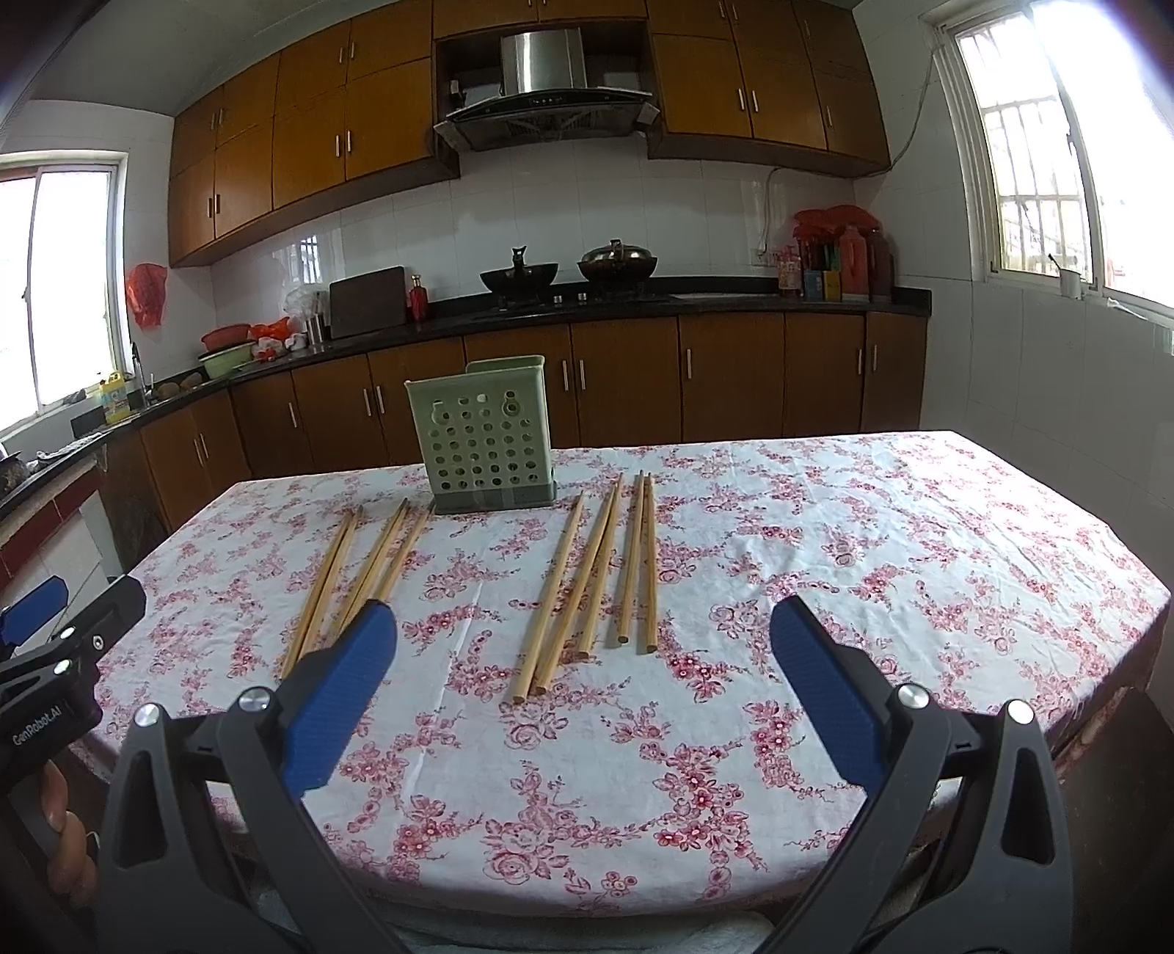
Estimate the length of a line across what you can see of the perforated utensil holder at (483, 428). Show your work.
Real size ≈ 12.4 cm
Opposite edges: (420, 442), (548, 429)
Apparent size = √((548 − 420)² + (442 − 429)²) = 129 px
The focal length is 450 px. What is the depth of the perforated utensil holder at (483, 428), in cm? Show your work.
Distance = focal length × real size ÷ apparent size = 450 × 12.4 ÷ 129 = 43.3 cm
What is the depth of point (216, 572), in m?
0.345
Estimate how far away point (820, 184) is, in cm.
167.3
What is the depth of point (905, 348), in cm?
146.3
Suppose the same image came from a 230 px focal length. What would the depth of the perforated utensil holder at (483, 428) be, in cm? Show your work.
Distance = focal length × real size ÷ apparent size = 230 × 12.4 ÷ 129 = 22.1 cm
